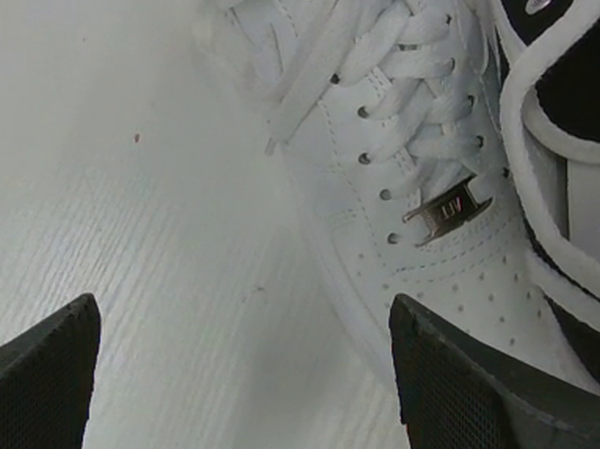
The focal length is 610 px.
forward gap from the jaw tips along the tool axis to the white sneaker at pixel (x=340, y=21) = 6.5cm
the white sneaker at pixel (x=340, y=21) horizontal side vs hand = right
